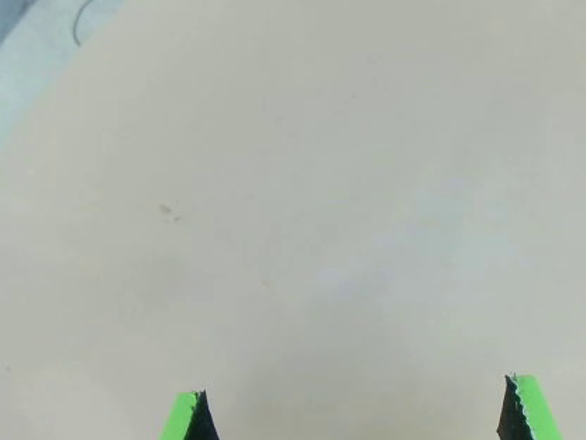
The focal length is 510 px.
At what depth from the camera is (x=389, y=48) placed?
1.227 feet

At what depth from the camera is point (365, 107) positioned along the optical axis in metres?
0.368

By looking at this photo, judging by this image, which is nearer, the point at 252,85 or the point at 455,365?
the point at 455,365

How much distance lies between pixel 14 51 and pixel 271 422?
165.4 centimetres

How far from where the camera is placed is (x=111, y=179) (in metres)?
0.386

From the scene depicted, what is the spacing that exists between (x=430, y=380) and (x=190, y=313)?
17.6 cm

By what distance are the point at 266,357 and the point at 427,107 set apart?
214 millimetres

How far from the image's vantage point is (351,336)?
34.2cm

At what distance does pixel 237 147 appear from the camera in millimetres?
376

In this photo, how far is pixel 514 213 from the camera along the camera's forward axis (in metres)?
0.340

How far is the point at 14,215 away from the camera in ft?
1.297

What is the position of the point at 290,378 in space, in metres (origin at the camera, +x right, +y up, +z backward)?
(-0.003, -0.109, -0.342)

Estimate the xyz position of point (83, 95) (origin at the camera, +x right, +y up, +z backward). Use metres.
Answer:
(-0.179, 0.108, -0.404)

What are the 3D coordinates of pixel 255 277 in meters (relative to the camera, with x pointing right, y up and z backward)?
(-0.027, -0.040, -0.358)

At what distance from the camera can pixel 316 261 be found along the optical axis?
35.4cm

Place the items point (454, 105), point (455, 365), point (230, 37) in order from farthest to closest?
point (230, 37), point (454, 105), point (455, 365)

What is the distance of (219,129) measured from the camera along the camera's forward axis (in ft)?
1.249

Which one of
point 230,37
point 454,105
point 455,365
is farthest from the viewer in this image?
point 230,37

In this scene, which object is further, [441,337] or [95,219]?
[95,219]

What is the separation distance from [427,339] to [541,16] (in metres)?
0.277

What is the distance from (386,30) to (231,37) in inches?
4.82

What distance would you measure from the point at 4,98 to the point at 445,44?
61.22 inches
